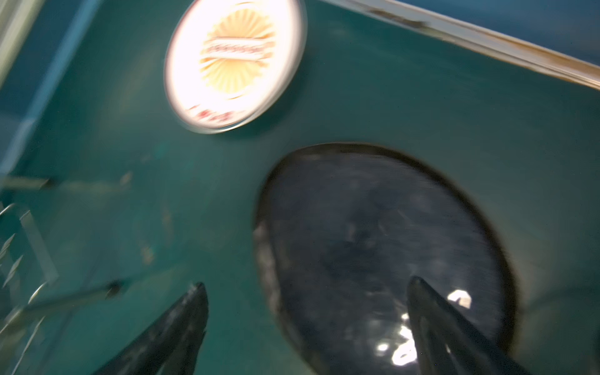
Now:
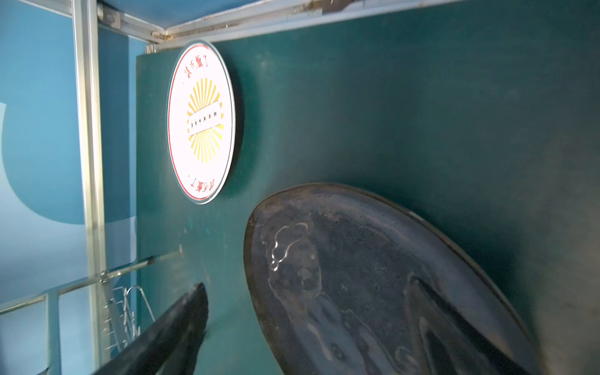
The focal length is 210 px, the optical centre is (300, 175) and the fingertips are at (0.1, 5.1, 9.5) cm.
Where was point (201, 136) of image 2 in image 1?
[224, 63]
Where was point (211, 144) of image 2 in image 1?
[236, 77]
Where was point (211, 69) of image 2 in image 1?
[271, 6]
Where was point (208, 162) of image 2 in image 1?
[225, 93]
